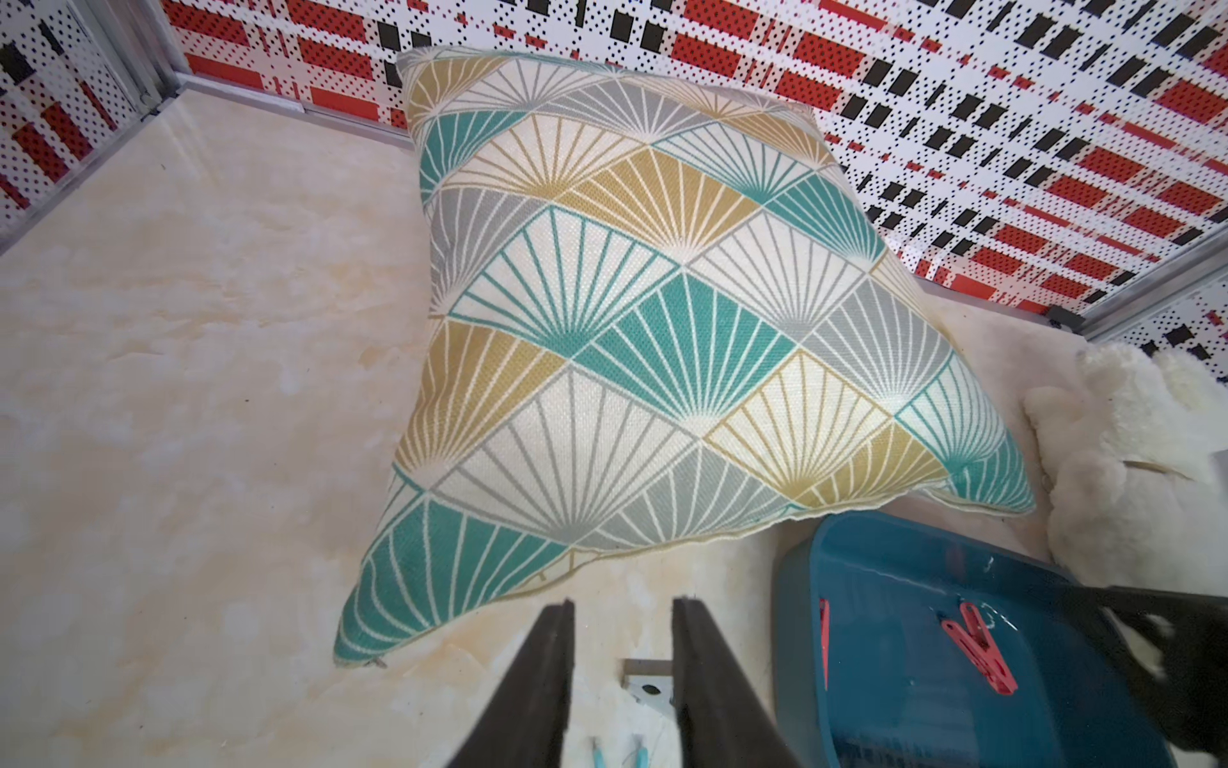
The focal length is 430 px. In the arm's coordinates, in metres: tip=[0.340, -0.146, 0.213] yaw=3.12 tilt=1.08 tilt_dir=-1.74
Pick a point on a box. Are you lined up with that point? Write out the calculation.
Box: pixel (897, 664)
Where the gripper would land if lowered straight down: (529, 663)
Gap right in the picture ≈ 0.263 m
Gap up in the picture ≈ 0.002 m
Picture right, in the arm's axes = (cos(yaw), sin(yaw)) = (cos(3.12), sin(3.12)) = (-1.000, 0.022)
Picture up, in the arm's axes = (-sin(yaw), cos(yaw)) = (-0.022, -1.000)
Move = gap right × picture right + gap up × picture up = 0.263 × (-1.000, 0.022) + 0.002 × (-0.022, -1.000) = (-0.263, 0.004) m
Goal = tip + move = (0.340, -0.146) + (-0.263, 0.004) = (0.077, -0.142) m
Distance to move = √((-0.263)² + 0.004²) = 0.263 m
Lined up (within 0.02 m)? 0.263 ≥ 0.02, so no
